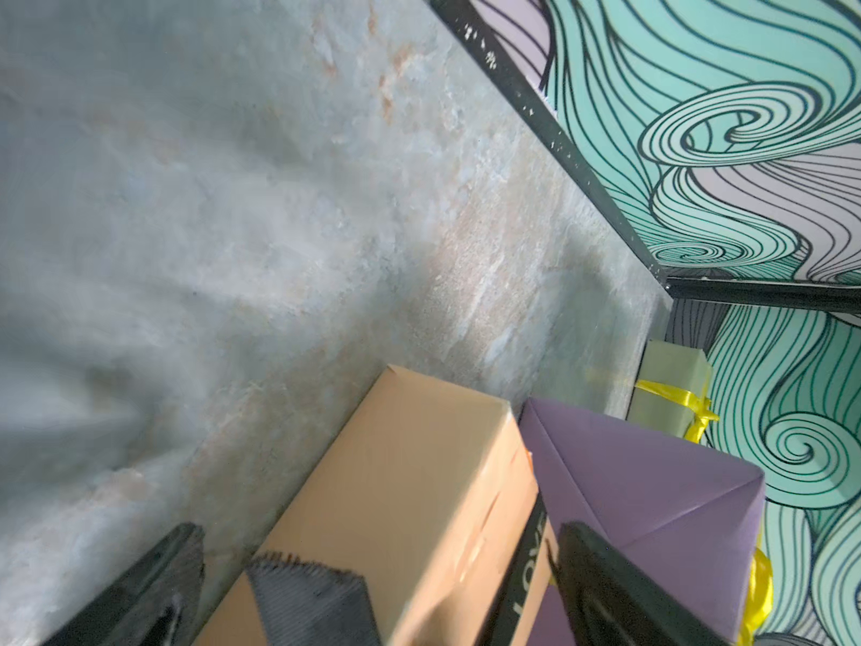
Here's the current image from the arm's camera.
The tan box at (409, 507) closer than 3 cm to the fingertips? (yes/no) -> Yes
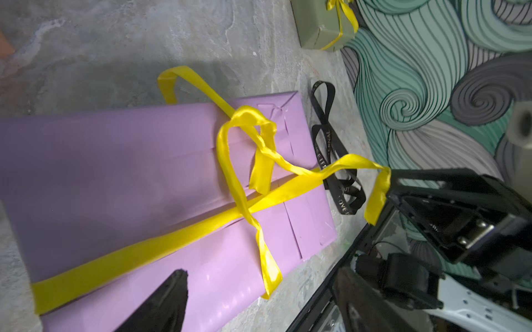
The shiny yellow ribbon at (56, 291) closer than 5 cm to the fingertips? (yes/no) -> No
